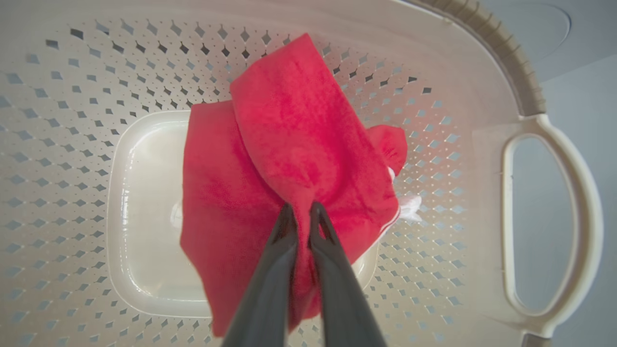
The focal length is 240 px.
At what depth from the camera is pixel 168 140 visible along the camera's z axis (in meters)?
0.18

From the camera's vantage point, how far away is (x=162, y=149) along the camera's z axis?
0.598 feet

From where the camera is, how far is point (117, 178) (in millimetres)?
173

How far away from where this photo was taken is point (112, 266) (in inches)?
6.48

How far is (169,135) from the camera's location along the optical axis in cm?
18.5

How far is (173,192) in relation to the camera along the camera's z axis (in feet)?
0.59

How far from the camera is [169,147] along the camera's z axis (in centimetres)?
18.4

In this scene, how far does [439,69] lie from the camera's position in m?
0.13

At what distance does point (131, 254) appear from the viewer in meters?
0.17
